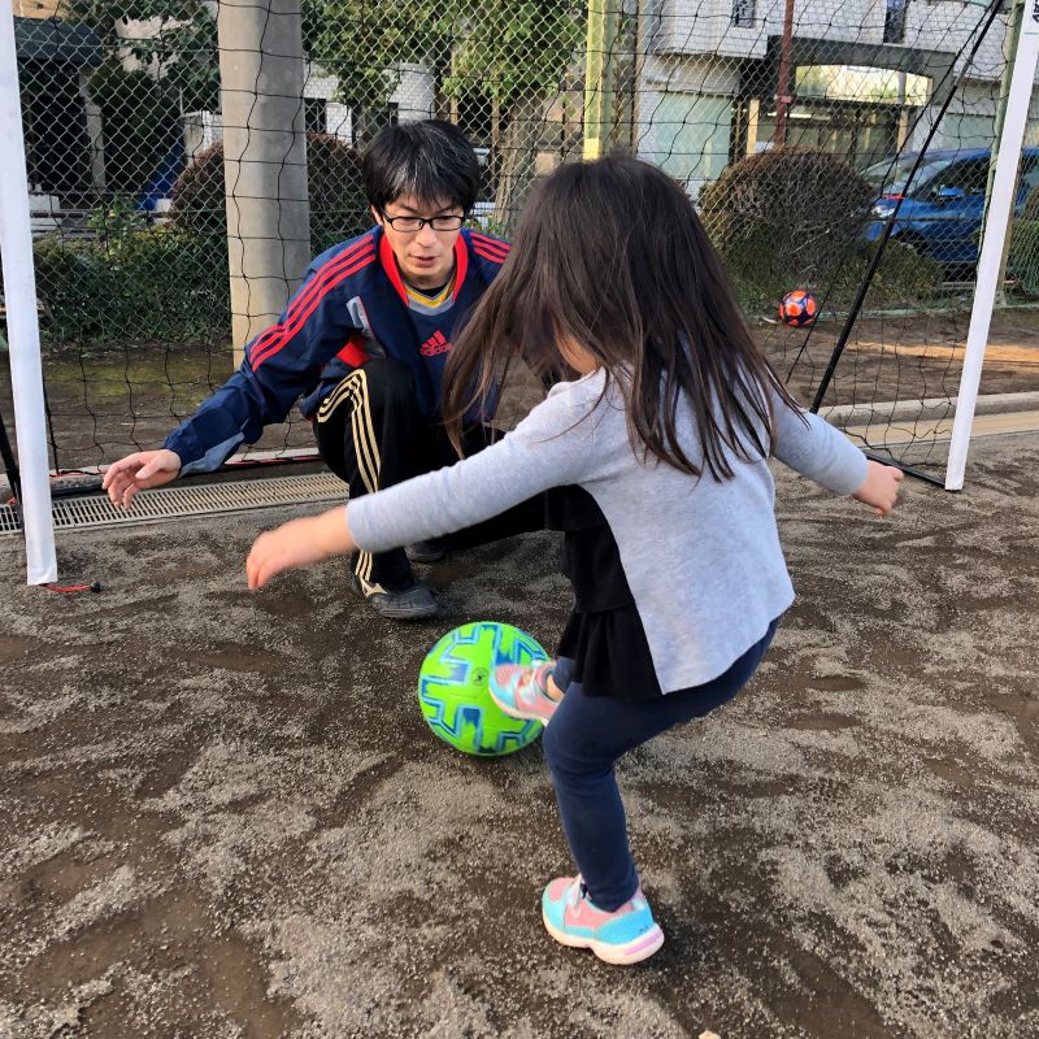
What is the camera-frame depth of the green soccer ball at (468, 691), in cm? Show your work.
Opposite edges: (482, 621), (482, 757)
Physical size across the line of sight: about 30.3 cm
Size in pixels = 757 - 621 = 136 px
Focal length: about 1000 px
Depth = focal length * physical size / size in pixels = 1000 * 30.3 / 136 = 222.8 cm
